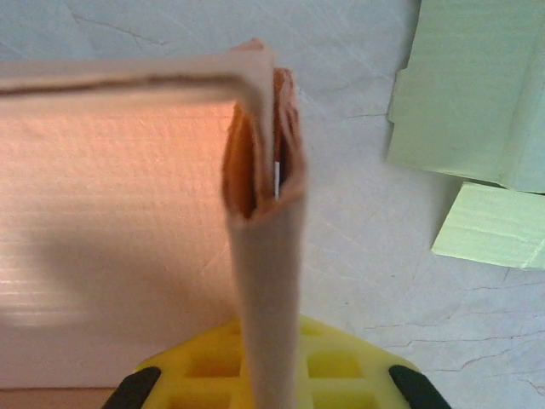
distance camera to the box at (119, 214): 0.102 m.
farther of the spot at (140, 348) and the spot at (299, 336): The spot at (140, 348).
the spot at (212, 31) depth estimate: 0.111 m.
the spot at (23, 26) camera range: 0.100 m.
